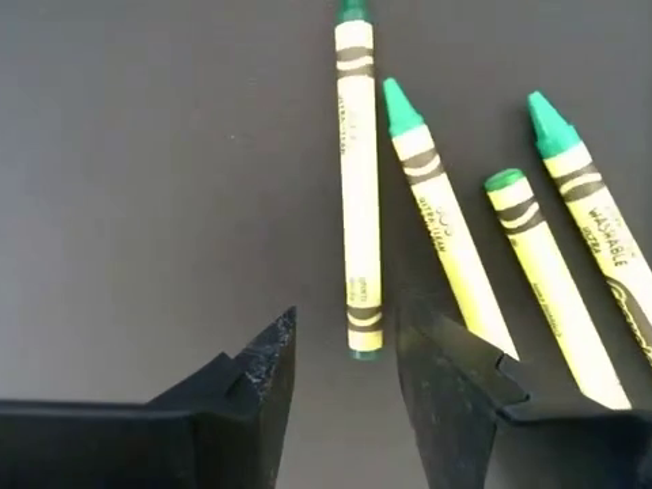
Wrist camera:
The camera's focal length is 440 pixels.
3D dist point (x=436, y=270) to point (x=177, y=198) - 7.2 cm
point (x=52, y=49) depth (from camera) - 11.8 cm
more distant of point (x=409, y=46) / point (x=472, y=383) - Point (x=409, y=46)
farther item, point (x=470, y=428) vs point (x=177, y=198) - Point (x=177, y=198)
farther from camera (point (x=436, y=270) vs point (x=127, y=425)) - Point (x=436, y=270)
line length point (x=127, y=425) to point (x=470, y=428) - 5.1 cm
